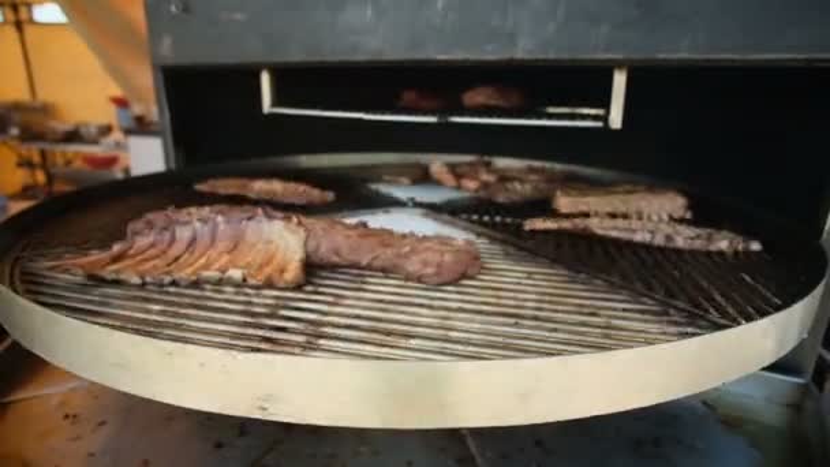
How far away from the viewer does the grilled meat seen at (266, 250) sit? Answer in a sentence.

The range from the camera to the grilled meat seen at (266, 250) is 91.3 centimeters.

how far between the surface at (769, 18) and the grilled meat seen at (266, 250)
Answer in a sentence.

The vector from the surface at (769, 18) to the grilled meat seen at (266, 250) has a length of 72.6 centimeters.

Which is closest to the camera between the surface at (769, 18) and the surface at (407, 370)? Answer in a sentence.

Comparing the surface at (769, 18) and the surface at (407, 370), the smaller distance from the camera belongs to the surface at (407, 370).

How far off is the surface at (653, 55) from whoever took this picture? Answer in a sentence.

The distance from the camera to the surface at (653, 55) comes out to 102.0 centimeters.

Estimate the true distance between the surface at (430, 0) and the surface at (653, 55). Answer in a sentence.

The surface at (653, 55) lies at a distance from the surface at (430, 0) of about 35.1 centimeters.

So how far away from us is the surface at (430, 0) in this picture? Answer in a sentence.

The range from the camera to the surface at (430, 0) is 113.1 centimeters.

